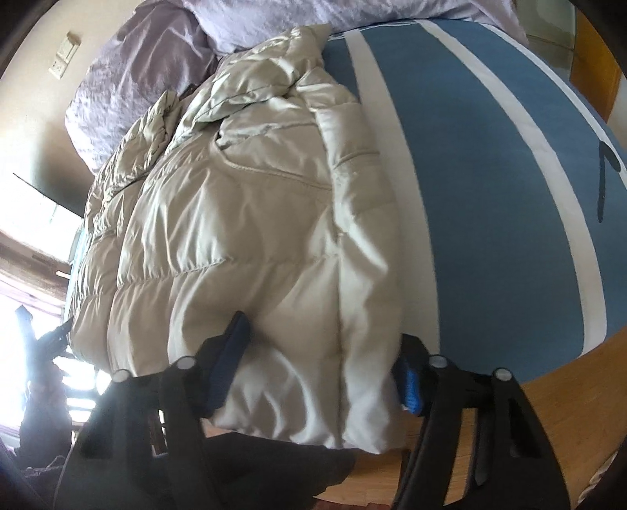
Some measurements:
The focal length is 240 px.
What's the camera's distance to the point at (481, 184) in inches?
5.8
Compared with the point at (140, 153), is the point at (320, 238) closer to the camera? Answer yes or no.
yes
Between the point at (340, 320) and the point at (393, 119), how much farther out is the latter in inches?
3.6
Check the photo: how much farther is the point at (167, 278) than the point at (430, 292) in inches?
1.1
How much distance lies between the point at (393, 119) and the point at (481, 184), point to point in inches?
4.1
